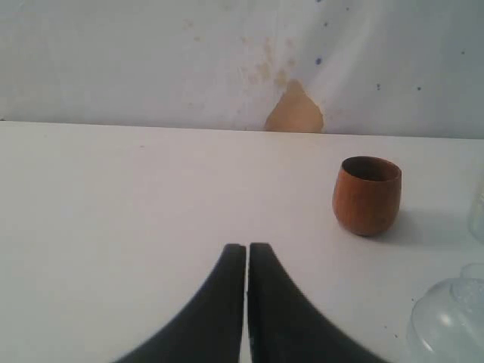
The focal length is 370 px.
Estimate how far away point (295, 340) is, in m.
0.066
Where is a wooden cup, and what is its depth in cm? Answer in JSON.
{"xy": [367, 194], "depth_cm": 40.9}
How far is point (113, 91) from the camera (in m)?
0.735
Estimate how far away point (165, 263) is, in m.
0.398
